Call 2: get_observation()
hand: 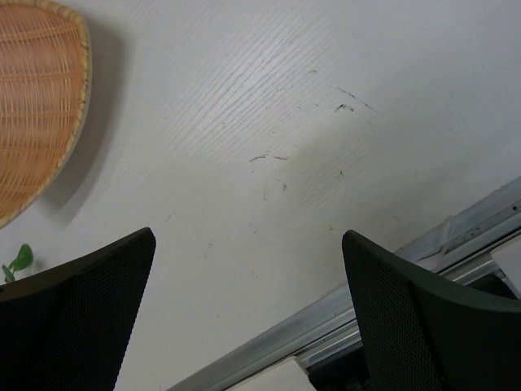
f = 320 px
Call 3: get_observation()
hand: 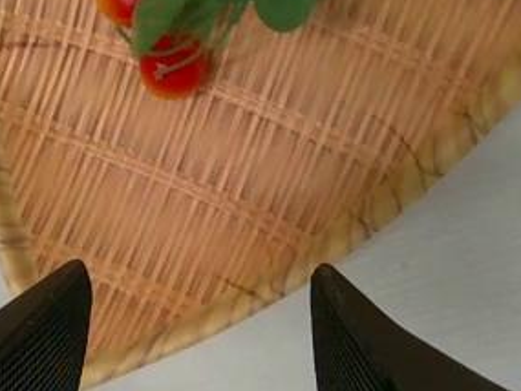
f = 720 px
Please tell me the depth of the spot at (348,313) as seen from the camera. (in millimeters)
114
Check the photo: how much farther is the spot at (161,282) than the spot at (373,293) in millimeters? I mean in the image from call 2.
241
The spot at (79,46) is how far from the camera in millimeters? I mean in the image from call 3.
271
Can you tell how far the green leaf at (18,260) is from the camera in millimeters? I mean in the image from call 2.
399
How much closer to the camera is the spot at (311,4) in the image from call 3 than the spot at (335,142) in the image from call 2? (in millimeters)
63
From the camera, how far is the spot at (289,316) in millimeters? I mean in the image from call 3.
307
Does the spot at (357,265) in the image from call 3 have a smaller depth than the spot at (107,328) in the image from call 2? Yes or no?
No
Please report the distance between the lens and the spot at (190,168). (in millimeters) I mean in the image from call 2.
310
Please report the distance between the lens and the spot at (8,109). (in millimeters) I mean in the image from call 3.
273
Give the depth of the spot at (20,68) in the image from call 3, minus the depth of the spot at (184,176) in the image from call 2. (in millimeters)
-42
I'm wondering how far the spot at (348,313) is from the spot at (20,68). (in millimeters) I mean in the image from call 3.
201
